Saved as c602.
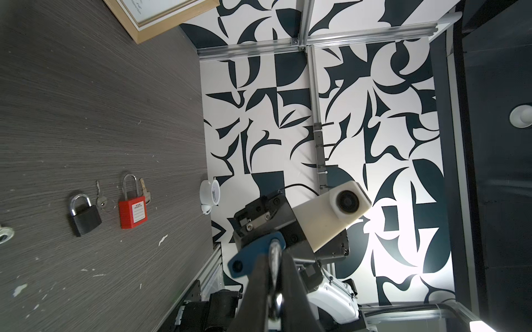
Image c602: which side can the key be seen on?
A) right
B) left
B
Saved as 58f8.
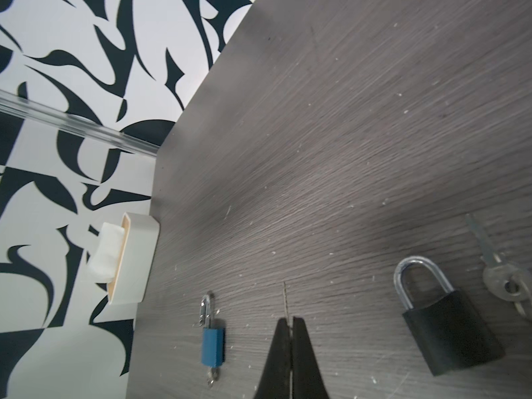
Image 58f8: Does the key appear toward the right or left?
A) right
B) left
A
